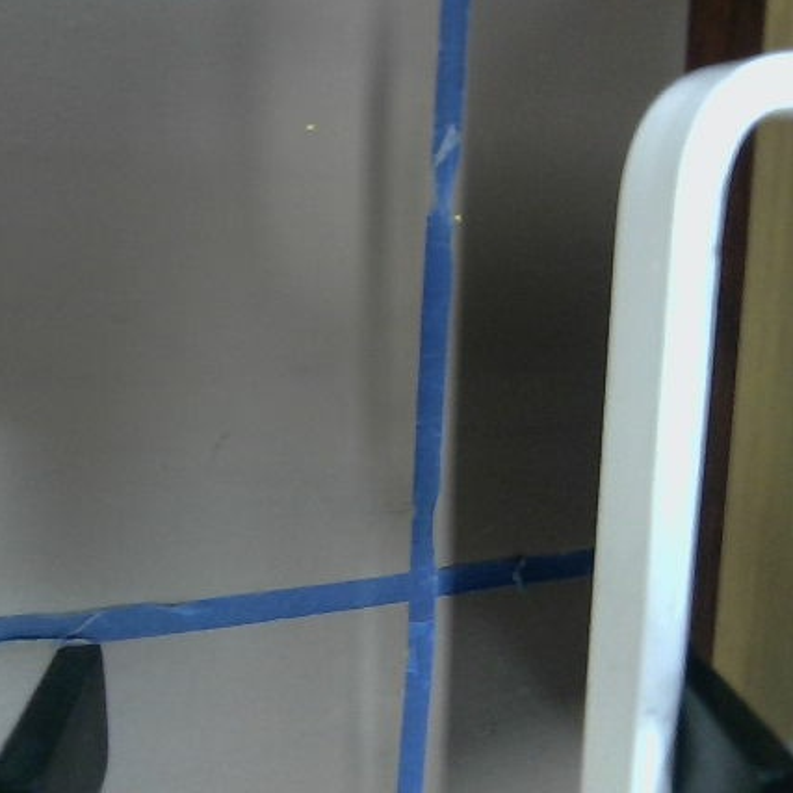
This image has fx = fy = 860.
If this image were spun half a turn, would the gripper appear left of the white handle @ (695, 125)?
No.

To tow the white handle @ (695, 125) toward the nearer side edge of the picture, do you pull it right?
Yes.

